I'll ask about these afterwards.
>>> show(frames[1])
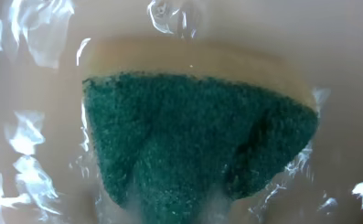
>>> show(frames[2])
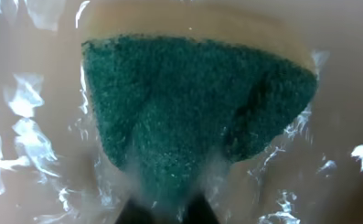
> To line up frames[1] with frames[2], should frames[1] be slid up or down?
up
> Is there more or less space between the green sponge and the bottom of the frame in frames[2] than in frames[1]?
more
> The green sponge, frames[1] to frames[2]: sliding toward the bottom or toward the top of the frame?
toward the top
